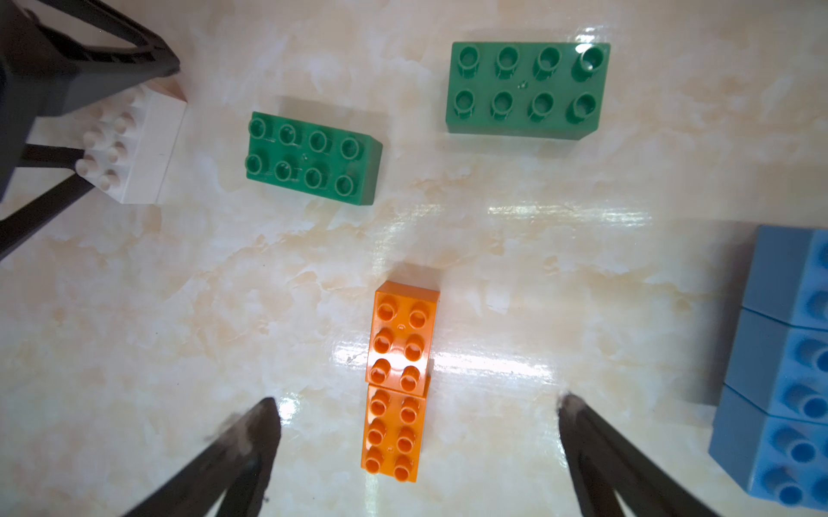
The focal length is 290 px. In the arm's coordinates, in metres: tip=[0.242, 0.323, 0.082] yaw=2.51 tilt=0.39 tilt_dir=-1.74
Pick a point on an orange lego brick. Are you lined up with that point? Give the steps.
Orange lego brick: at (395, 412)
Spot straight below the gripper: (434, 349)
Offset right in the image ~ -0.020 m
Offset up in the image ~ -0.033 m
Image right, in the arm's axes = (cos(yaw), sin(yaw)) = (cos(2.51), sin(2.51)) = (-0.807, 0.590)
Image up, in the arm's axes = (-sin(yaw), cos(yaw)) = (-0.590, -0.807)
Move = offset right * image right + offset up * image up = -0.020 * (-0.807, 0.590) + (-0.033) * (-0.590, -0.807) = (0.036, 0.015) m
Goal = tip + move = (0.242, 0.323) + (0.036, 0.015) = (0.278, 0.338) m
Length of the move = sqrt(0.036**2 + 0.015**2) = 0.039 m
Lined up (within 0.02 m)? 0.039 >= 0.02, so no
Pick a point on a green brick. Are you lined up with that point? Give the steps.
Green brick: at (522, 88)
Spot straight below the gripper: (434, 349)
Offset right in the image ~ 0.036 m
Offset up in the image ~ 0.113 m
Image right, in the arm's axes = (cos(yaw), sin(yaw)) = (cos(2.51), sin(2.51)) = (-0.807, 0.590)
Image up, in the arm's axes = (-sin(yaw), cos(yaw)) = (-0.590, -0.807)
Move = offset right * image right + offset up * image up = 0.036 * (-0.807, 0.590) + 0.113 * (-0.590, -0.807) = (-0.096, -0.070) m
Goal = tip + move = (0.242, 0.323) + (-0.096, -0.070) = (0.146, 0.253) m
Length of the move = sqrt((-0.096)**2 + (-0.070)**2) = 0.119 m
Lined up (within 0.02 m)? 0.119 >= 0.02, so no
